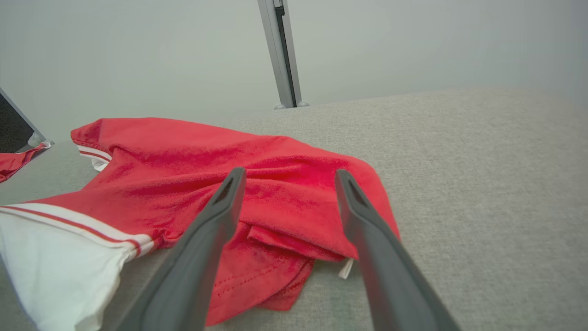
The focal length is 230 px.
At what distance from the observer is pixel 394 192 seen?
19.3cm

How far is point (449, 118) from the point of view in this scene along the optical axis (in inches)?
10.69

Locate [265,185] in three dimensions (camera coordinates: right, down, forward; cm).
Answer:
(-2.0, 1.7, 16.9)

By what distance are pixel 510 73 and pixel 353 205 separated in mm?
749

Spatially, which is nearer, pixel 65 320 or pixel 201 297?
pixel 201 297

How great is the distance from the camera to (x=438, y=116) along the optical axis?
27.9 cm

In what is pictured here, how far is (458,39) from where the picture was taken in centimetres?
52.4

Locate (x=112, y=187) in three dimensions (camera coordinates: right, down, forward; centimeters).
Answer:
(-15.9, 2.2, 19.4)

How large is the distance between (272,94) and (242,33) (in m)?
0.171

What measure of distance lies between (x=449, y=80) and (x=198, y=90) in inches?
27.75

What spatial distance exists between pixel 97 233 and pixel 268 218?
13.5cm

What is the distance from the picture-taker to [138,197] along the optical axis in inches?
7.84

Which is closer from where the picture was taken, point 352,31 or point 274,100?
point 352,31

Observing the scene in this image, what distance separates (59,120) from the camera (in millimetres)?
813

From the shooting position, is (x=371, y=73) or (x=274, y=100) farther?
(x=274, y=100)

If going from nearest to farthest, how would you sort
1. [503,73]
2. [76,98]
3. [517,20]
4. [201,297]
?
1. [201,297]
2. [517,20]
3. [503,73]
4. [76,98]

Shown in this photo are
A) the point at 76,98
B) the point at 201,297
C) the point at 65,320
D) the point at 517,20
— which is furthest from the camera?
the point at 76,98

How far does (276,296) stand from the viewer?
0.142m

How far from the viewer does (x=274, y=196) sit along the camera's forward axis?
0.164 m

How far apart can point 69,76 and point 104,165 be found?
688mm

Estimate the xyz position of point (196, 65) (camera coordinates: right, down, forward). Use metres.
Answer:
(-0.273, -0.276, 0.633)

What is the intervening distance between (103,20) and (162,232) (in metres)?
0.726

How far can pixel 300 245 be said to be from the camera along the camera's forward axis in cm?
14.4
